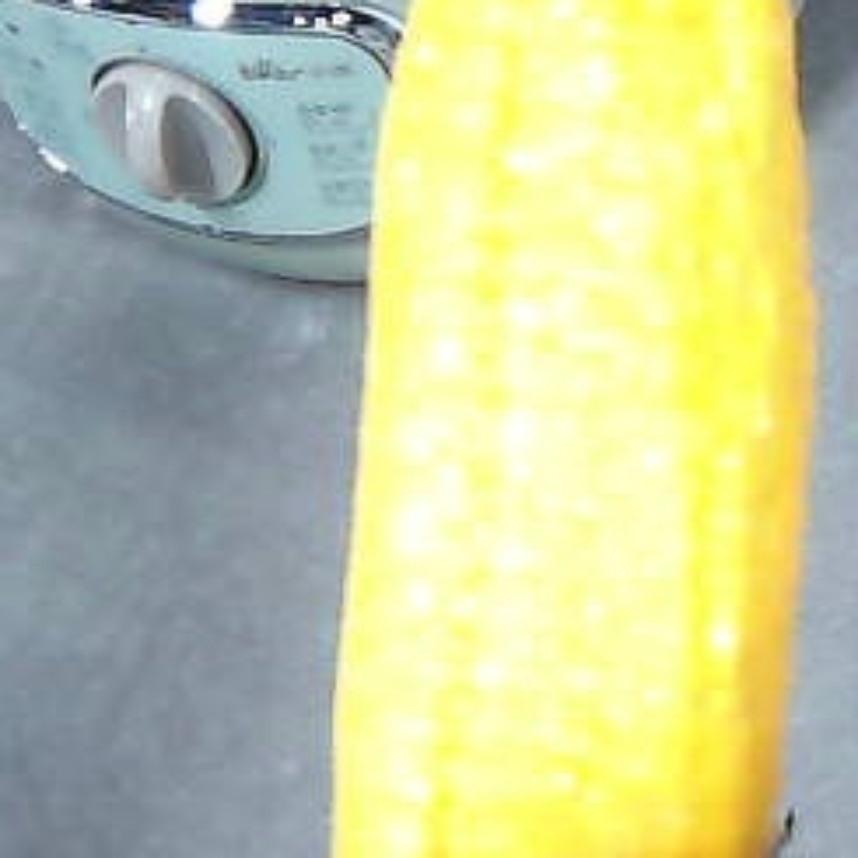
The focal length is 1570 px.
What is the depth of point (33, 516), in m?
0.429
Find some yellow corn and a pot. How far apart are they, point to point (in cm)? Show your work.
Yellow corn: pixel (583, 467), depth ≈ 11.3 cm
Pot: pixel (285, 117), depth ≈ 35.7 cm
Difference in the image plane ≈ 11.8 cm
Depth difference = 35.7 - 11.3 = 24.4 cm
Straight-line distance = √(difference in the image plane² + depth difference²) = √(11.8² + 24.4²) = 27.1 cm
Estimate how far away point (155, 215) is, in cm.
39.5
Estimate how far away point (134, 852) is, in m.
0.384
